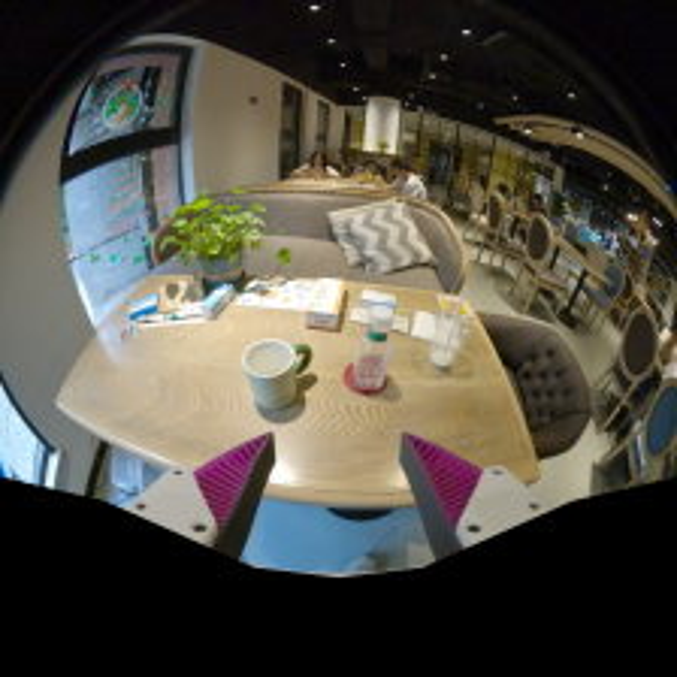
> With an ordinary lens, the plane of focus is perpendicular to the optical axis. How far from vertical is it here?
42 deg.
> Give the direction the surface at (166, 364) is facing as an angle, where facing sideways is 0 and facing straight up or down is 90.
90 deg.
